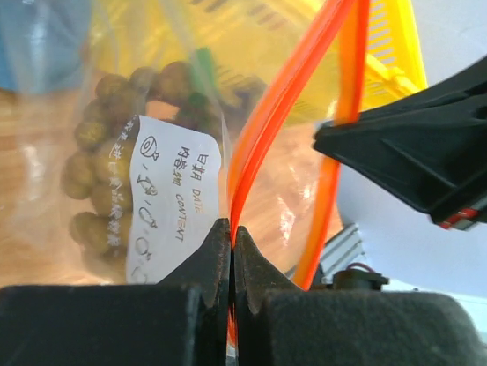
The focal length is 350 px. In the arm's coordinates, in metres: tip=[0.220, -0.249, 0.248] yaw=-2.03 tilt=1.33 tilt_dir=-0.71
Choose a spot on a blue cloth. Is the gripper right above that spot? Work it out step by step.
Blue cloth: pixel (18, 27)
Where the gripper would land: (43, 269)
Offset right in the picture ≈ -0.075 m
Offset up in the picture ≈ 0.193 m
Picture right, in the arm's axes = (cos(yaw), sin(yaw)) = (cos(-2.03), sin(-2.03)) = (-0.443, -0.896)
Picture up, in the arm's axes = (-sin(yaw), cos(yaw)) = (0.896, -0.443)
Move = offset right · picture right + offset up · picture up = -0.075 · (-0.443, -0.896) + 0.193 · (0.896, -0.443) = (0.206, -0.018) m
New position = tip + move = (0.220, -0.249) + (0.206, -0.018) = (0.426, -0.267) m
Distance to move = √(0.206² + (-0.018)²) = 0.207 m
Lined up (within 0.02 m)? 0.207 ≥ 0.02, so no
